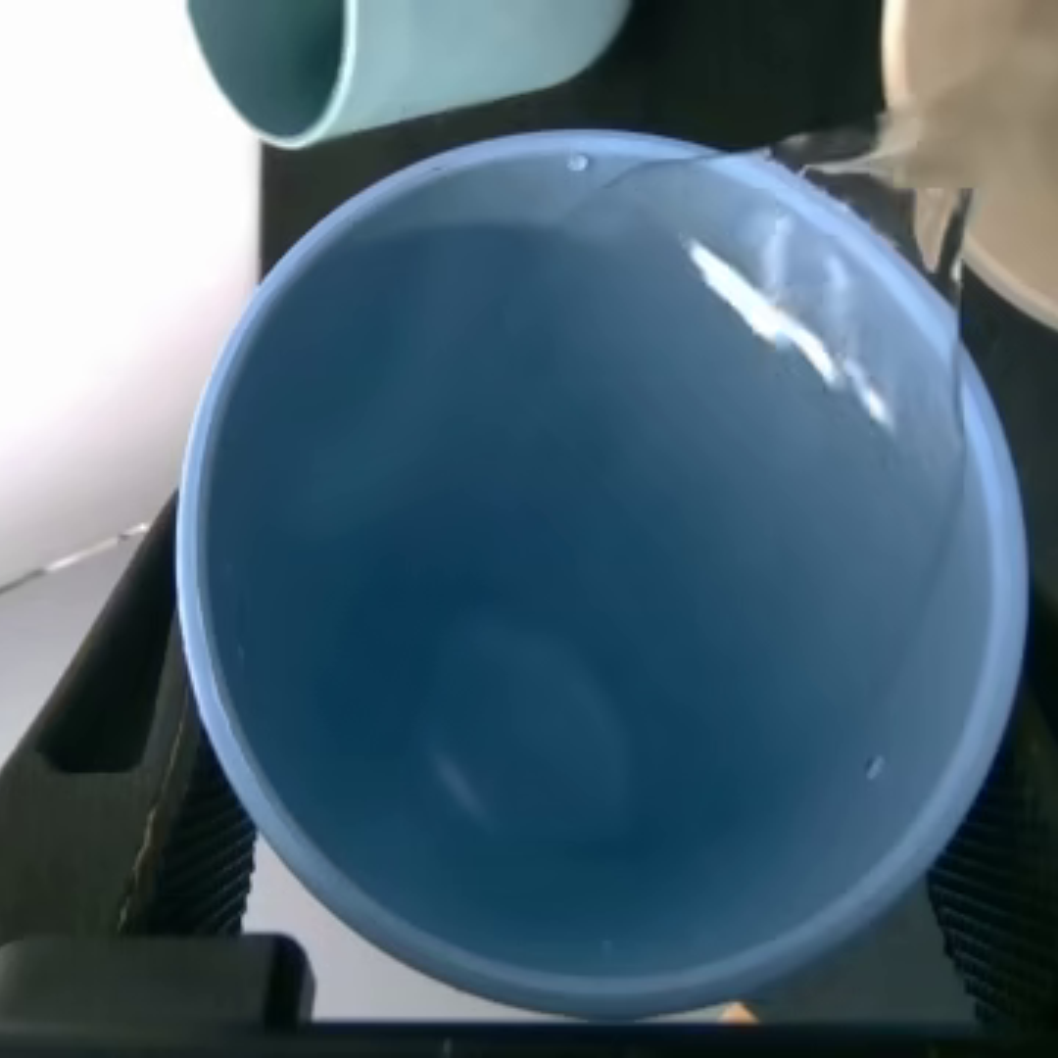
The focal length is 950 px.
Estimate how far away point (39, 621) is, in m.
0.507
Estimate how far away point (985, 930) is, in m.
0.084
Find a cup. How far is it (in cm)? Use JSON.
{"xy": [439, 69], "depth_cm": 22.1}
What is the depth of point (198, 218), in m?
0.444
